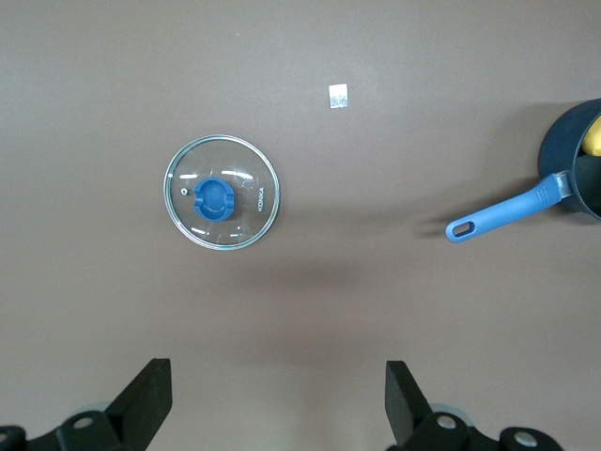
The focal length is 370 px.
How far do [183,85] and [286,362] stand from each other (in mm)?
455

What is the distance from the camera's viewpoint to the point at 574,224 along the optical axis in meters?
0.545

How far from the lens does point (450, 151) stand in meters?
0.524

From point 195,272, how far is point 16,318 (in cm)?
31.3

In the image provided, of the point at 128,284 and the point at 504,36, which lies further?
the point at 128,284

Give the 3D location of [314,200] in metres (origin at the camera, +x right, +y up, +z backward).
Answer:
(0.016, 0.043, -0.542)

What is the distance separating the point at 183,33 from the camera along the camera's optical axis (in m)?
0.492

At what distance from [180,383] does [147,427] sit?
549mm

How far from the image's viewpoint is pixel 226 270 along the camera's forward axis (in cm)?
56.9

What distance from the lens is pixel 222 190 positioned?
1.603ft

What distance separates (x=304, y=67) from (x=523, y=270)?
45.0cm

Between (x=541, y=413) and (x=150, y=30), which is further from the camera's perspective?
(x=541, y=413)

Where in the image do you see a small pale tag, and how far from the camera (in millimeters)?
[338,96], 508 millimeters

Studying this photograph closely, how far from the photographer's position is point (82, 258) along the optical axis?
22.35 inches

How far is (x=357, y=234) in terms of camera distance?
0.553m

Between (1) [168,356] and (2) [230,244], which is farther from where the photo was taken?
(1) [168,356]

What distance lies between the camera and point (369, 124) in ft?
1.694

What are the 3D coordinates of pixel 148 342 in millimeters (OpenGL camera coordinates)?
(-256, -187, -600)
